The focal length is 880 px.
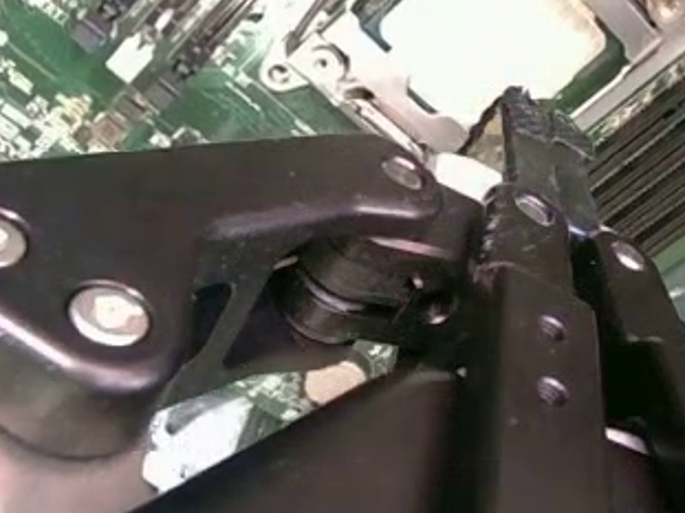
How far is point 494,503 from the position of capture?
2.60 inches

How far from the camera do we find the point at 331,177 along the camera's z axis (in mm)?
104

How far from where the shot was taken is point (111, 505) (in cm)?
7.1

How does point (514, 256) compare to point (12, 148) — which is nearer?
point (514, 256)

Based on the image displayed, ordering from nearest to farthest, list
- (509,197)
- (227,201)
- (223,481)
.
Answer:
(223,481) < (227,201) < (509,197)

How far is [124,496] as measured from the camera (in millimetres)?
72

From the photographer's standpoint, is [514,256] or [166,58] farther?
[166,58]

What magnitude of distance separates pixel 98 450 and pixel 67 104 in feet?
0.58

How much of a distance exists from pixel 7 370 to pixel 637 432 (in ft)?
0.20

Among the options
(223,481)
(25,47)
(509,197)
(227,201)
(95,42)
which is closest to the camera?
(223,481)

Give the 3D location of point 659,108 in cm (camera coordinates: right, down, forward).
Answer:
(8.1, -3.8, 21.3)

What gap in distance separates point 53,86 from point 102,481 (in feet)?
0.59

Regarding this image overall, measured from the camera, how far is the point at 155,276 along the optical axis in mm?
78

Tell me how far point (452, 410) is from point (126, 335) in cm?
3.0

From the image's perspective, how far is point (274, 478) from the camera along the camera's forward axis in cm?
7.0

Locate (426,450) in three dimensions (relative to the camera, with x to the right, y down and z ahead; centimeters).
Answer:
(0.8, 1.7, 7.8)

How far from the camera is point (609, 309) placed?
0.354 ft

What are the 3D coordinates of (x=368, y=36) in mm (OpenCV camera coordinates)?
(6, -52, 205)

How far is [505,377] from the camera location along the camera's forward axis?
8.0 centimetres

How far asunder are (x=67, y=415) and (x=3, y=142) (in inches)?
7.52

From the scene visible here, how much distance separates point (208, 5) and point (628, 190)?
0.386ft

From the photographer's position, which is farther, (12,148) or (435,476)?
(12,148)

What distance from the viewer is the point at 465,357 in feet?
0.29
